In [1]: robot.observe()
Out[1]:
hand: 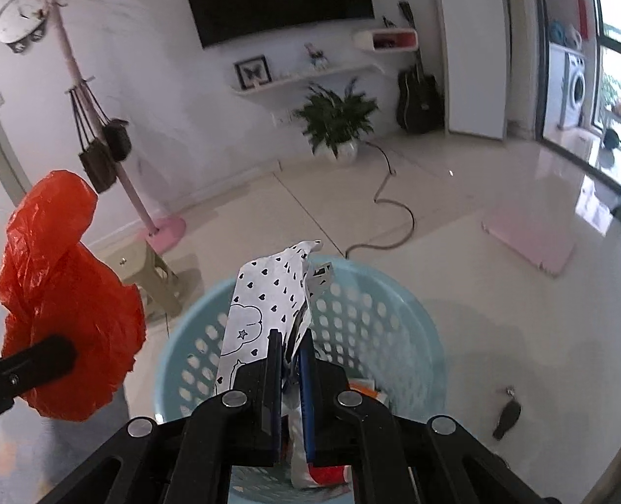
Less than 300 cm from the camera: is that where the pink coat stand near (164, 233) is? Yes.
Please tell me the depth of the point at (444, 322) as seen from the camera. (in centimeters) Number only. 50.8
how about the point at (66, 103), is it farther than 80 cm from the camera Yes.
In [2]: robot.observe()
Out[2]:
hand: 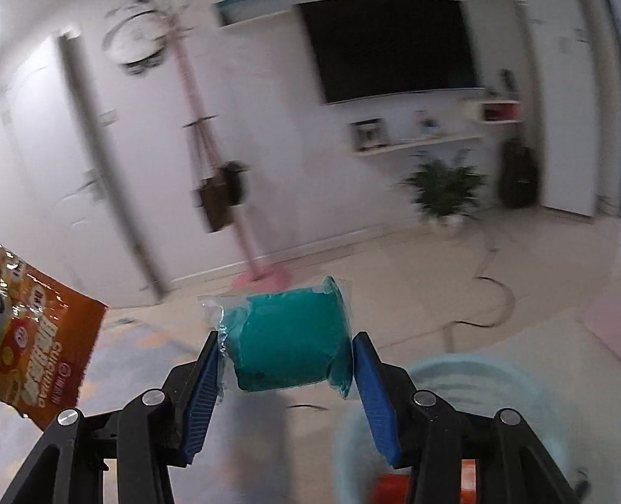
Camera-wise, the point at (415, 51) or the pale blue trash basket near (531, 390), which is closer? pale blue trash basket near (531, 390)
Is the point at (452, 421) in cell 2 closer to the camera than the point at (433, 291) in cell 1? Yes.
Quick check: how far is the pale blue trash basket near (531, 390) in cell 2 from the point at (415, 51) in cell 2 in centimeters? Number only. 170.0
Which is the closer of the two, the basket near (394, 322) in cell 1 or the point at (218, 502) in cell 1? point at (218, 502) in cell 1
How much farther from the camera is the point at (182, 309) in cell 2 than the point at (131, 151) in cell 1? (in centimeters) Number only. 29.3
